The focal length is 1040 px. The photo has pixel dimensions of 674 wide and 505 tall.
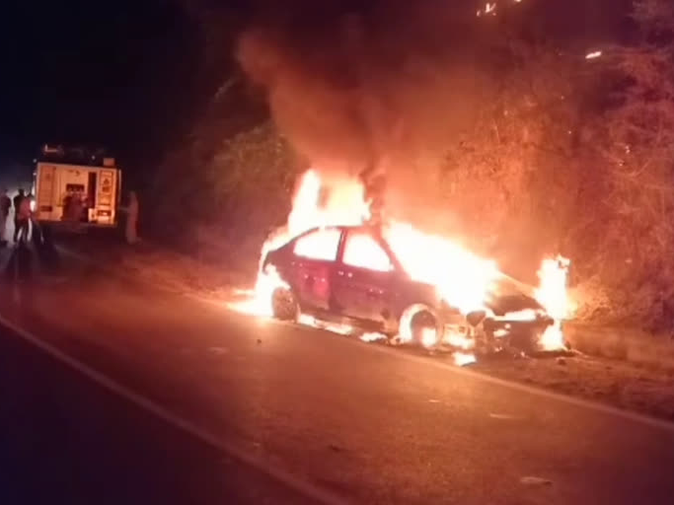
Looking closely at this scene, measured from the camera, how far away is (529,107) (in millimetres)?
16396

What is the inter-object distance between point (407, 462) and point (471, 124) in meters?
11.0

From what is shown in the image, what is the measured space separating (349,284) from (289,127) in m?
9.58

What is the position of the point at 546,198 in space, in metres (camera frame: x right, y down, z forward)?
(3.29, -0.85, 16.45)

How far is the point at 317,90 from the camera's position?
21.6 metres

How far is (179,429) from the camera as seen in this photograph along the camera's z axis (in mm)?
7920

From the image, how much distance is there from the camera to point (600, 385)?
10.5 m

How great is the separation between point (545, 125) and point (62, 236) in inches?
836

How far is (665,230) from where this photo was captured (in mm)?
13920

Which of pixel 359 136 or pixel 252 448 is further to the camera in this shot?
pixel 359 136

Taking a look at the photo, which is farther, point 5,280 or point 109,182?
point 109,182

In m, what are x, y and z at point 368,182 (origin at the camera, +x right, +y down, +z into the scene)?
(0.58, -1.27, 19.02)

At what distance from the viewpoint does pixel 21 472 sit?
6582 millimetres

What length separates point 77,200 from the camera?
1265 inches

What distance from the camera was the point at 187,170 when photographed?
35099mm

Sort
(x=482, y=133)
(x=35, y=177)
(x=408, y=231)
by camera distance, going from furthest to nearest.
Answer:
(x=35, y=177), (x=482, y=133), (x=408, y=231)

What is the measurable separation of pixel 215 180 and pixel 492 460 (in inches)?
919

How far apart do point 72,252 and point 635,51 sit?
18629 mm

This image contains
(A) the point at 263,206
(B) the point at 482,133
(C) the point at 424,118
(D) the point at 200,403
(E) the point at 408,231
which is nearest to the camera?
(D) the point at 200,403

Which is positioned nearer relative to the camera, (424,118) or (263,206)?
(424,118)

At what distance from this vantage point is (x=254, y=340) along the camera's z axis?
12.8 metres

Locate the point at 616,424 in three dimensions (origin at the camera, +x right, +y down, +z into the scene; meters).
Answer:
(2.30, 1.42, 8.63)

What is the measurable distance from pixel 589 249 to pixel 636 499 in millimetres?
9709
